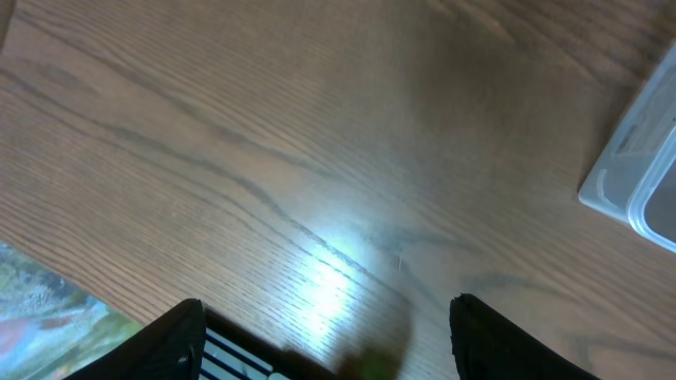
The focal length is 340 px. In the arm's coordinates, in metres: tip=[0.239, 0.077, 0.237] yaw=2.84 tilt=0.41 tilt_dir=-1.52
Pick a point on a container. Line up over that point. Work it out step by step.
Container: at (627, 190)
Going straight down, the gripper lands at: (376, 207)
Error right in the picture ~ 0.174 m
Error up in the picture ~ 0.026 m
Picture right, in the arm's axes = (cos(yaw), sin(yaw)) = (cos(2.84), sin(2.84)) = (-0.955, 0.297)
Picture up, in the arm's axes = (-sin(yaw), cos(yaw)) = (-0.297, -0.955)
Move = error right * picture right + error up * picture up = 0.174 * (-0.955, 0.297) + 0.026 * (-0.297, -0.955) = (-0.174, 0.027) m
Target = tip + move = (0.239, 0.077) + (-0.174, 0.027) = (0.065, 0.104) m
Length of the move = sqrt((-0.174)**2 + 0.027**2) = 0.176 m
Already lined up (within 0.02 m)? 0.176 >= 0.02, so no
